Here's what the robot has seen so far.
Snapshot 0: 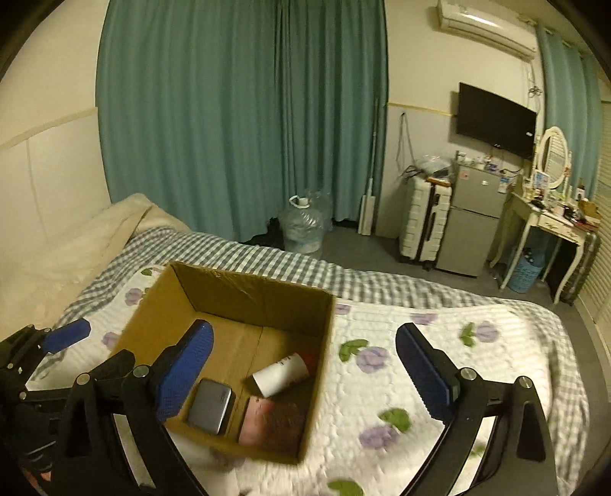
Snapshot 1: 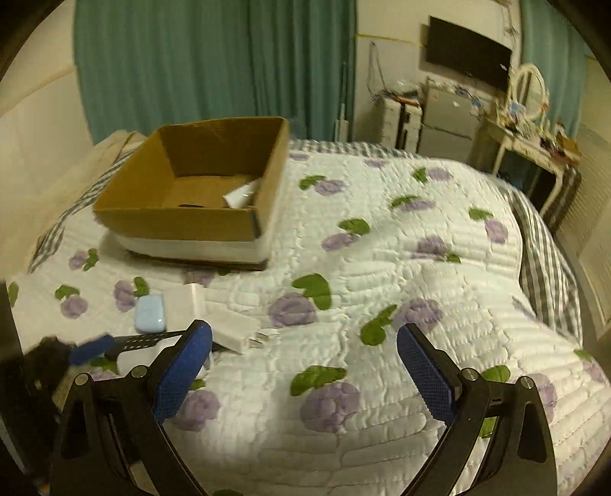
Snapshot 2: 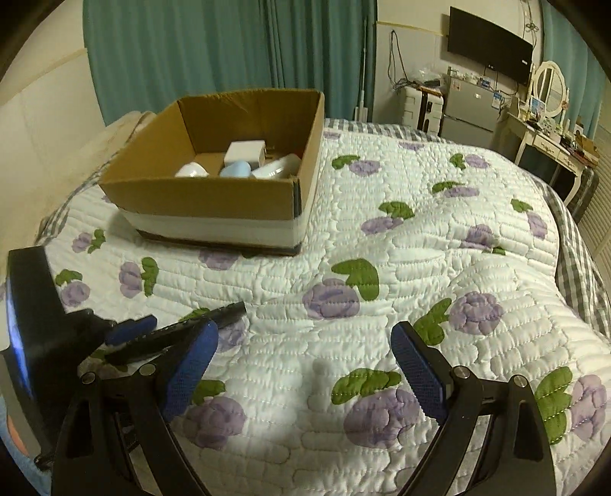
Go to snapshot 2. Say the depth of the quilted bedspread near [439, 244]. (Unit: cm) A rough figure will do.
20 cm
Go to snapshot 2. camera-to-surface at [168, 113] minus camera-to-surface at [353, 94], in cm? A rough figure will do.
-141 cm
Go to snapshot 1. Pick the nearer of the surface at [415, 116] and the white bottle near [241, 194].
the white bottle near [241, 194]
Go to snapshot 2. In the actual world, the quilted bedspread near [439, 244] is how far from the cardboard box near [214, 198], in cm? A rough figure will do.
20 cm
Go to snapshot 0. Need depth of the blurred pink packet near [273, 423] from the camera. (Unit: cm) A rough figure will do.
23 cm
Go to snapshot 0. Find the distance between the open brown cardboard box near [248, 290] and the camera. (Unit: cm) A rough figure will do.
28 cm
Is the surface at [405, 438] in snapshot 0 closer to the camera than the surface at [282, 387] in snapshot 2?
no
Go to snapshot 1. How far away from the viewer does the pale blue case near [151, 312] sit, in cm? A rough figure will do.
23 cm
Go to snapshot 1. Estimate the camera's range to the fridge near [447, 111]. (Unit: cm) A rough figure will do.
114 cm
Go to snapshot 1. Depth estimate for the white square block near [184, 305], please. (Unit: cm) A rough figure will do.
23 cm
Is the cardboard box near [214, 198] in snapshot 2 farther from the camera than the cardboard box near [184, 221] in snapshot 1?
no
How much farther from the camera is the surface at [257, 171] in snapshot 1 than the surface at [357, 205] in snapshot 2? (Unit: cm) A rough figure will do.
9 cm
